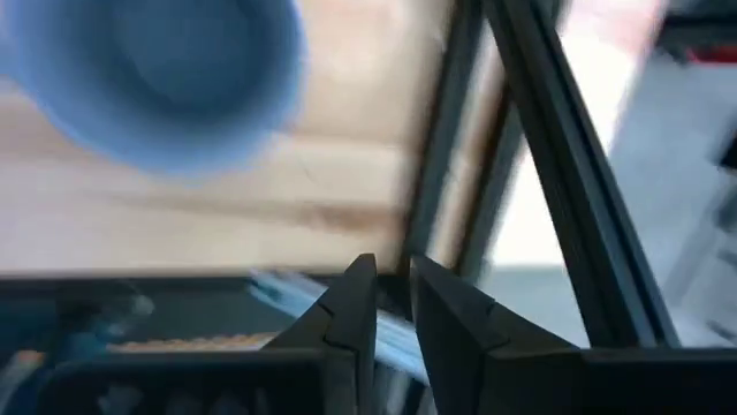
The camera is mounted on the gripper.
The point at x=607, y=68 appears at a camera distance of 30.7 centimeters.
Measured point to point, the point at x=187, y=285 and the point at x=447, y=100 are 21.8 centimeters apart.
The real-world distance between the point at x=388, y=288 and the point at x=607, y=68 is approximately 25.6 centimeters.
